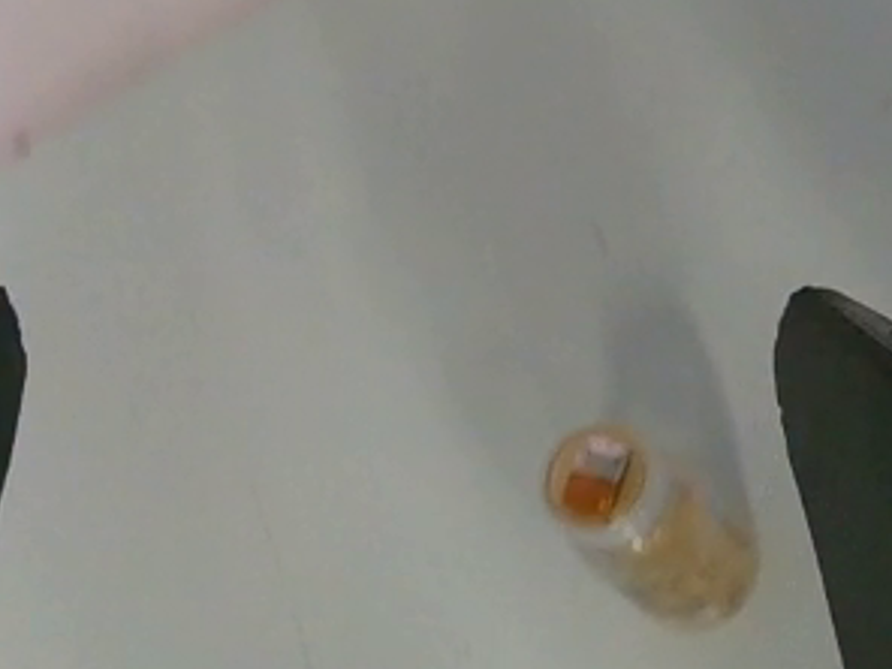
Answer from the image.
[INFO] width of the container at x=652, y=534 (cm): 4.3
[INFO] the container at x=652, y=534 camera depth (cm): 41.9
